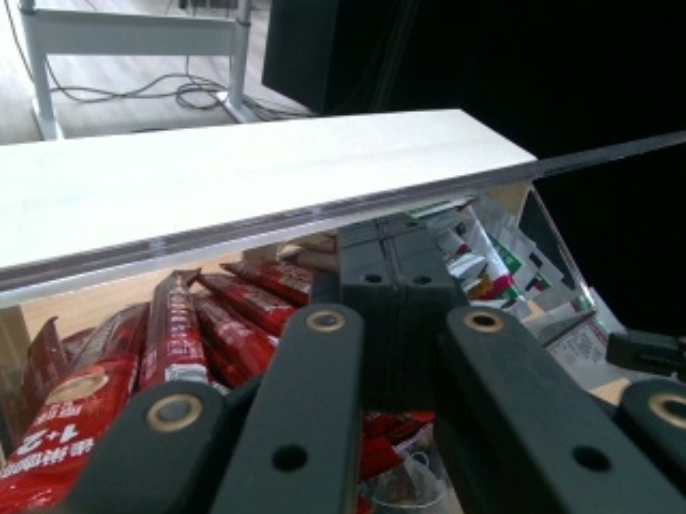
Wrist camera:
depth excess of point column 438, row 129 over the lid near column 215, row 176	8.9 centimetres
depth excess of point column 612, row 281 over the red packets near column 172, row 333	110.8 centimetres
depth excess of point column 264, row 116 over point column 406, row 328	212.7 centimetres
